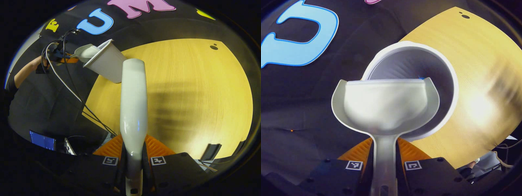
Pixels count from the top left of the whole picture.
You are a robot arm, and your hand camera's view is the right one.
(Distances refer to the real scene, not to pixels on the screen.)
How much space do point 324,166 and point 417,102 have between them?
15.1 cm

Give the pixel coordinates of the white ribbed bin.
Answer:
(449, 80)

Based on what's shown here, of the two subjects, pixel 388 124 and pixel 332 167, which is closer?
pixel 332 167

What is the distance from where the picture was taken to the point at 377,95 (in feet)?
0.506

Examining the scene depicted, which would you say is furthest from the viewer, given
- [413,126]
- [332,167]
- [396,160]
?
[413,126]

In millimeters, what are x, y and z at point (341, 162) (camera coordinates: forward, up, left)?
(65, -62, 41)

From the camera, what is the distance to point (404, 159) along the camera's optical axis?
8.4 centimetres

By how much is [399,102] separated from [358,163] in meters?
0.111

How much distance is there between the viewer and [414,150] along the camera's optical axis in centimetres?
10.0

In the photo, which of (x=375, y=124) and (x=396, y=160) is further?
(x=375, y=124)

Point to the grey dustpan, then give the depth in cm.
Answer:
(385, 104), 15.4 cm

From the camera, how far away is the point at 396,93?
156 mm

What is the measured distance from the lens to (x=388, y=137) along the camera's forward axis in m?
0.127

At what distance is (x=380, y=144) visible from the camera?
115mm

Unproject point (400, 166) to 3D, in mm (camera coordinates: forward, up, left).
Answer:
(72, -67, -9)

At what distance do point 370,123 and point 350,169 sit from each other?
0.309 ft

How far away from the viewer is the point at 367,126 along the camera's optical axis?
14.8 centimetres

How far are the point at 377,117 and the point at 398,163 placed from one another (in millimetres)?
87

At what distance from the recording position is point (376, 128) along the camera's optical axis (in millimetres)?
148
